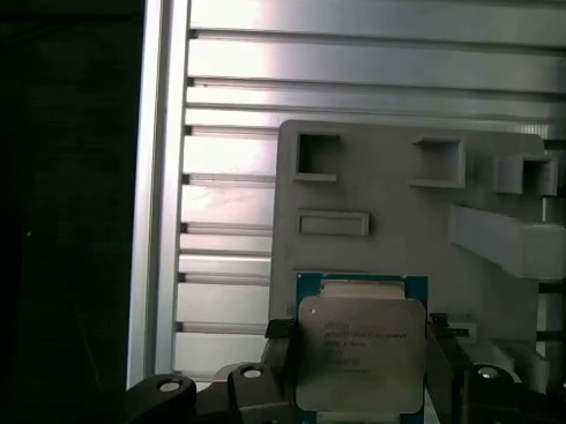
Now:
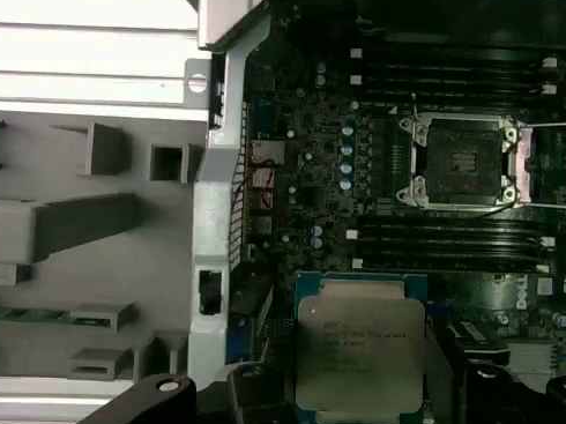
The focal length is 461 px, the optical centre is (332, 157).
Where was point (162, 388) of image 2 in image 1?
on the gripper
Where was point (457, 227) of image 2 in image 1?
out of view
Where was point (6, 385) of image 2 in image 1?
hidden
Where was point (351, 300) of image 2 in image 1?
moved
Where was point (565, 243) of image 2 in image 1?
out of view
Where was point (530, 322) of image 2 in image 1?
out of view
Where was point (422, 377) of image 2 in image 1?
on the gripper
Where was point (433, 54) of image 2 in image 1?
out of view
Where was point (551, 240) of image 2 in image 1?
out of view
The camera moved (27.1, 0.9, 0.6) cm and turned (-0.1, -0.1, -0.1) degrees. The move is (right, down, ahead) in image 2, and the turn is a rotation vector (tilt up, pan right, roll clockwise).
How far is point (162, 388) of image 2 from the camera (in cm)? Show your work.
Match in image 1: it moves with the camera, so can't triangulate
Estimated depth ≈ 10.1 cm
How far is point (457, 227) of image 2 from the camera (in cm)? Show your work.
Match in image 1: out of view, so can't triangulate
Estimated depth ≈ 35.5 cm
